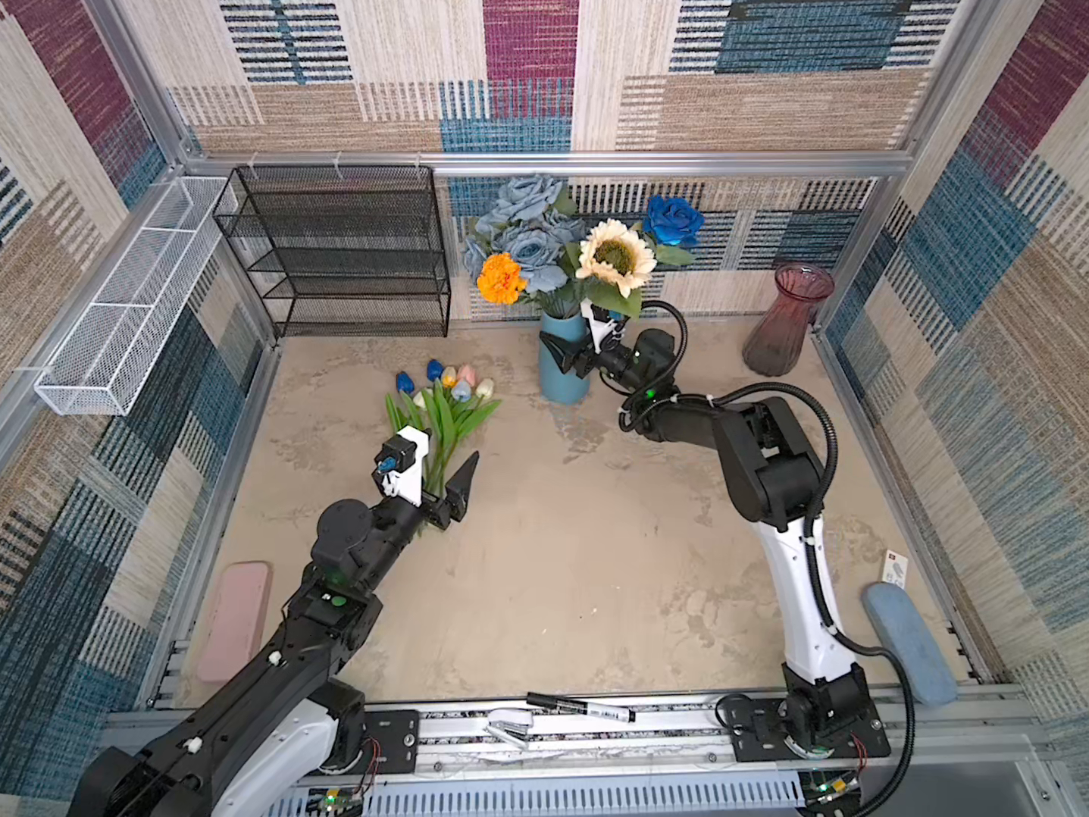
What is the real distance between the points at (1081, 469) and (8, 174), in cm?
129.1
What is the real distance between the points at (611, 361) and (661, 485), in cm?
24.5
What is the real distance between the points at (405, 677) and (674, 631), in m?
0.389
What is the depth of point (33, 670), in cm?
65.7
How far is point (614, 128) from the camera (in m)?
0.954
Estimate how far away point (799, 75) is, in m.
0.889
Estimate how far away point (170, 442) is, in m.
0.922
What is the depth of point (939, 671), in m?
0.778
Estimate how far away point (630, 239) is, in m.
0.740
